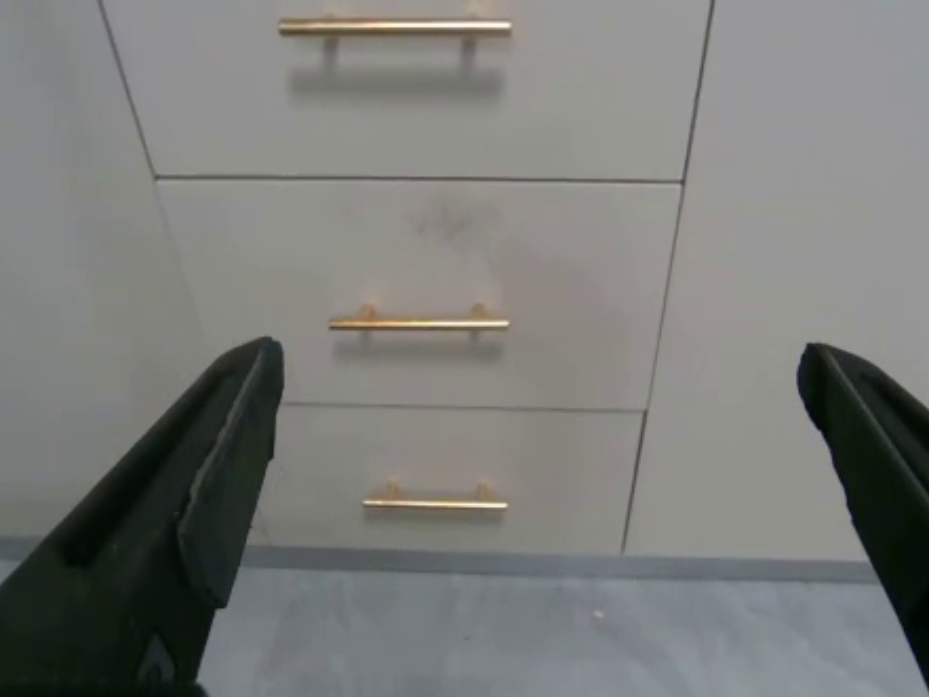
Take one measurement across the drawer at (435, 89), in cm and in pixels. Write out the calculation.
True span ≈ 40.3 cm
Edge pixels: (131, 89), (694, 89)
Span in pixels = 694 − 131 = 563 px
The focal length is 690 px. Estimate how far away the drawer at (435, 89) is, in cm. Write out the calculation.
Depth = focal length × true span ÷ span in pixels = 690 × 40.3 ÷ 563 = 49.4 cm
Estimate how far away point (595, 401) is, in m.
0.646
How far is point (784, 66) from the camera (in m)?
0.465
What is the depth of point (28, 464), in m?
0.756
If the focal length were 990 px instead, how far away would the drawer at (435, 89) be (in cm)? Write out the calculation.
Depth = focal length × true span ÷ span in pixels = 990 × 40.3 ÷ 563 = 70.9 cm
